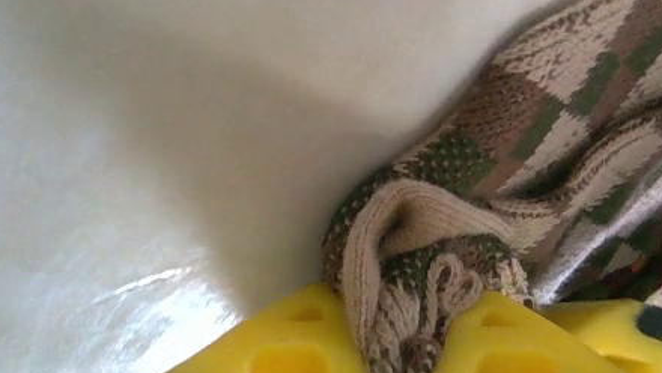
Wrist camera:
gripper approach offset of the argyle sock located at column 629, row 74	1.1 inches.
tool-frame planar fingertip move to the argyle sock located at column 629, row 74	1.6 inches to the right, 1.2 inches up.
